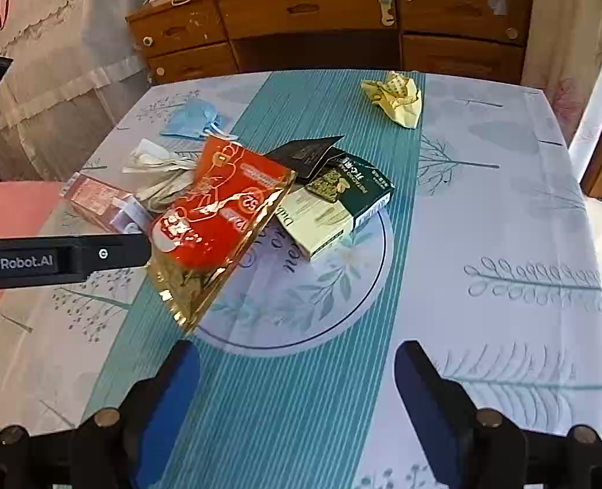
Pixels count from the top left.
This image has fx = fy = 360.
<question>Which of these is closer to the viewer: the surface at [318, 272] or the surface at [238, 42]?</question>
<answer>The surface at [318, 272].</answer>
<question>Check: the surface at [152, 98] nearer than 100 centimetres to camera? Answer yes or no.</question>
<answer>Yes.</answer>
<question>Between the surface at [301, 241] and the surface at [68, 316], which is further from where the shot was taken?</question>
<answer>The surface at [68, 316].</answer>
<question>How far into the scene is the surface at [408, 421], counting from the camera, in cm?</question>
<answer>About 20.8 centimetres.</answer>
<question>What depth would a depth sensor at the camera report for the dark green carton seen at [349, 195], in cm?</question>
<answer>About 28.3 centimetres.</answer>
